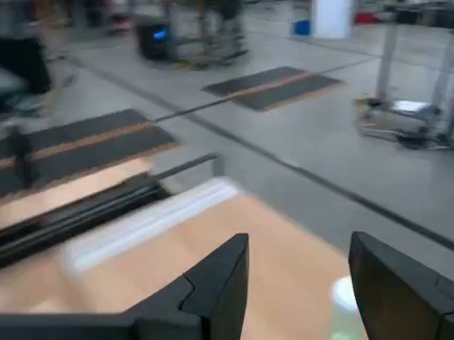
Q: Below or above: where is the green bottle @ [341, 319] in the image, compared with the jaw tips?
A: below
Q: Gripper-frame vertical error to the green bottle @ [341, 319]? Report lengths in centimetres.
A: 10.7cm down
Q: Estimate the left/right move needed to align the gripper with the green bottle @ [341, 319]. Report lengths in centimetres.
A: 3.8cm to the right
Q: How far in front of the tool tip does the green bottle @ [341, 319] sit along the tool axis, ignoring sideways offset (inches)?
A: 3.4in
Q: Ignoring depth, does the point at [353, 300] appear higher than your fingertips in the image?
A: no
